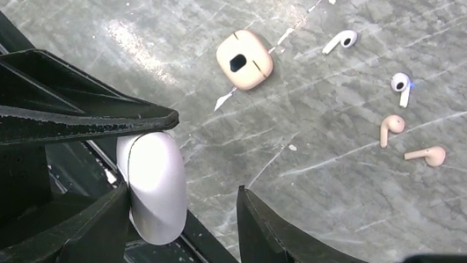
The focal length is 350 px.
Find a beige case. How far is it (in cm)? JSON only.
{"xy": [244, 59], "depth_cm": 32.7}
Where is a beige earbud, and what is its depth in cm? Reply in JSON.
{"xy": [394, 123], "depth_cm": 31.3}
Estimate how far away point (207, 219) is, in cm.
39.4
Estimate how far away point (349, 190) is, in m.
0.344
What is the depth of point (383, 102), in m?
0.321
